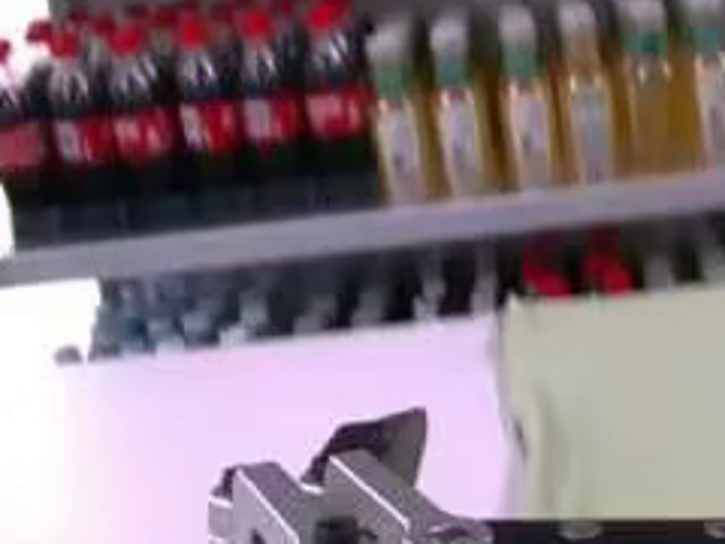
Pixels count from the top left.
- the spot at <424, 391>/the spot at <626, 291> closer to camera: The spot at <424, 391>
- the spot at <626, 291> to the spot at <339, 16> dist: 46 cm
- viewer distance to the spot at <309, 134>: 116 cm
- the spot at <339, 16> depth estimate: 115 cm
- distant one of the spot at <509, 37>, the spot at <415, 400>: The spot at <509, 37>
- Euclidean the spot at <424, 391>–the spot at <509, 37>: 65 cm
